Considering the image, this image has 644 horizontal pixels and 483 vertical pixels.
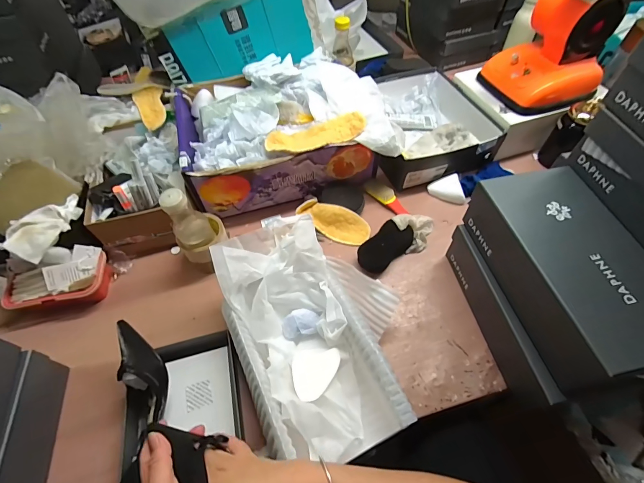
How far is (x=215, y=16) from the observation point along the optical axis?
27.14 inches

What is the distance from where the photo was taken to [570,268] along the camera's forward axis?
42.5cm

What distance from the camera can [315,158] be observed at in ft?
2.16

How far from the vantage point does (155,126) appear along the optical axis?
75.0 centimetres

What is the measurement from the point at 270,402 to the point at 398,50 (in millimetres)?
1057

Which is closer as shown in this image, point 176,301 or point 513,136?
point 176,301

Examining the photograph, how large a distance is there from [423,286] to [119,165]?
0.69 m

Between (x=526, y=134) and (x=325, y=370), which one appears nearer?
(x=325, y=370)

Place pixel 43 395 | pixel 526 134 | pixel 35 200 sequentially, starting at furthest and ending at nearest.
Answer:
pixel 526 134 > pixel 35 200 > pixel 43 395

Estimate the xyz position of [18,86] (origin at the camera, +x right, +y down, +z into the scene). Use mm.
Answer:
(-732, -373, 799)

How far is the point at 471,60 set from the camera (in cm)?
105.8

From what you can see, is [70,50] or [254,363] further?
[70,50]

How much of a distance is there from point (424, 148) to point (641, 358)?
57.4 cm

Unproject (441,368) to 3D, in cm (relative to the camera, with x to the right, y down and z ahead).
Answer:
(19.6, 20.9, 54.3)

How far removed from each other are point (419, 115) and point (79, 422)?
955 mm

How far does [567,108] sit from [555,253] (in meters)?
0.44

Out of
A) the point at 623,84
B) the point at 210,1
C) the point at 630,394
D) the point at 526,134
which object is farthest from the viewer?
the point at 630,394

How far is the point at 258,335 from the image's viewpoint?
50.8 cm

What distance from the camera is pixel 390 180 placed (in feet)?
2.56

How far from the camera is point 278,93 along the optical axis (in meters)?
0.70

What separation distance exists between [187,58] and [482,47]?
0.87 metres

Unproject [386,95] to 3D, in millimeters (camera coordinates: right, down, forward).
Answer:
(169, -384, 874)

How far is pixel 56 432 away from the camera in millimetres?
507
